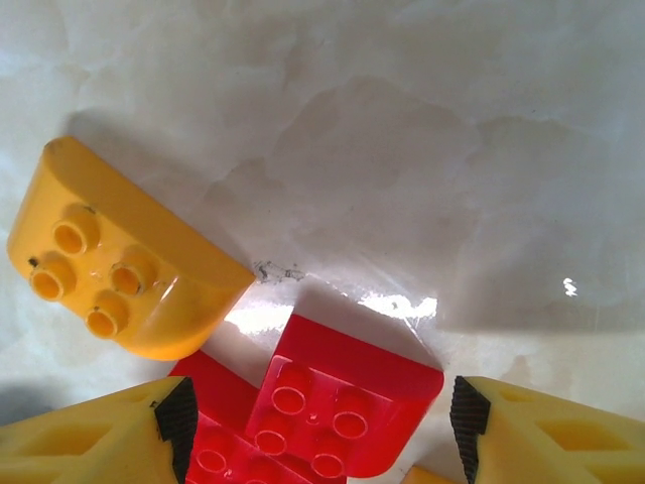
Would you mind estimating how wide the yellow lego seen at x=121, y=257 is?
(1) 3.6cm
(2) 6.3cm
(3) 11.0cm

1

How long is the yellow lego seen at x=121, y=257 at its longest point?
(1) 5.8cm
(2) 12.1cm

1

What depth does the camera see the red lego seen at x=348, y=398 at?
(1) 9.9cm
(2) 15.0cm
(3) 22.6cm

1

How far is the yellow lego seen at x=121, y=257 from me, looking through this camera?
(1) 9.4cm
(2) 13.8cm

1

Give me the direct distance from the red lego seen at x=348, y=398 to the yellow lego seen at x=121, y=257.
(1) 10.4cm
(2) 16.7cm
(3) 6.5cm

3

